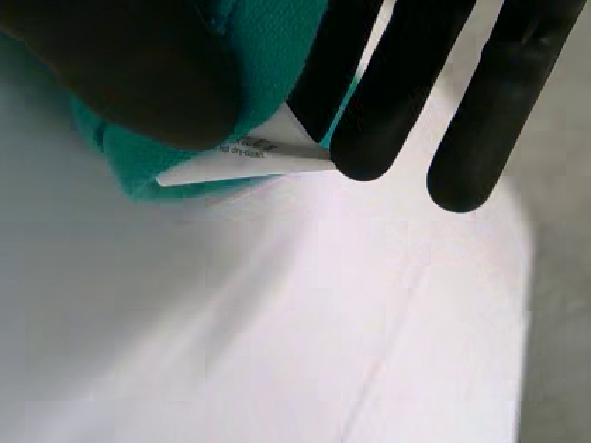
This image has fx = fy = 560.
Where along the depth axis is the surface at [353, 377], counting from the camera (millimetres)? 269
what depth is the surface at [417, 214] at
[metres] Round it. 0.39
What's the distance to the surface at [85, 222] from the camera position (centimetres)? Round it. 19
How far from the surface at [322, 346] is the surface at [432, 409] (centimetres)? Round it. 9
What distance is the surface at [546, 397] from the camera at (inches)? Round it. 29
